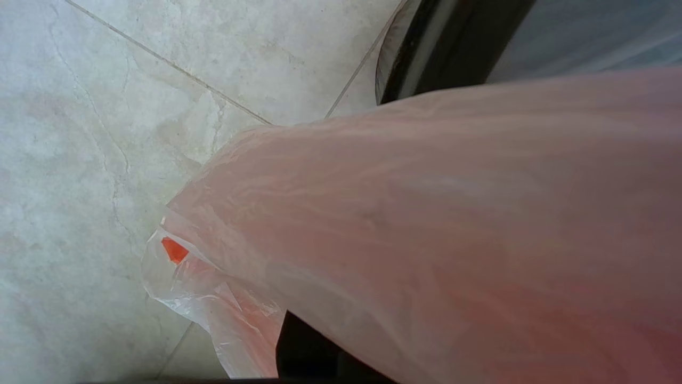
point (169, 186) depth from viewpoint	15 inches
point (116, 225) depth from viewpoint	15 inches
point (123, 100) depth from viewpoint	13 inches
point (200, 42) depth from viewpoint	12 inches
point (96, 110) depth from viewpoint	13 inches
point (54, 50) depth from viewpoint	13 inches
